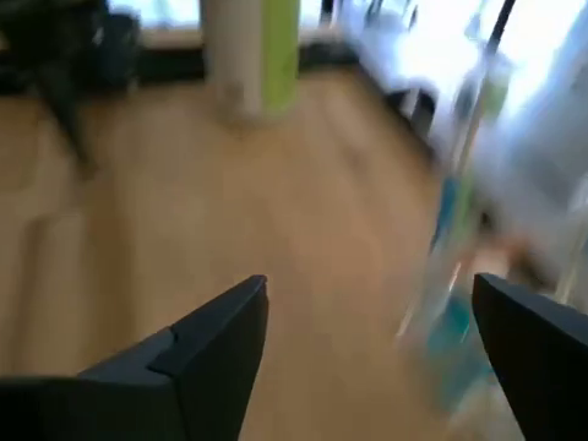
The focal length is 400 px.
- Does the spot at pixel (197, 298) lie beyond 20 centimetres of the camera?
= Yes
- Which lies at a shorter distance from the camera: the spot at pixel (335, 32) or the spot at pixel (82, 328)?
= spot at pixel (82, 328)
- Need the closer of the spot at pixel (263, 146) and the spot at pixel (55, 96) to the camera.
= spot at pixel (55, 96)
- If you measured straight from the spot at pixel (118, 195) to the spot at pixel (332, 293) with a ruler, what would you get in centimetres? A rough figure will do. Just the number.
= 23
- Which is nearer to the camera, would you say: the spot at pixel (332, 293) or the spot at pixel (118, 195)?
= spot at pixel (332, 293)
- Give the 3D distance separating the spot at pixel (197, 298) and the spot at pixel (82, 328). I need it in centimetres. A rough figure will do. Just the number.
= 8
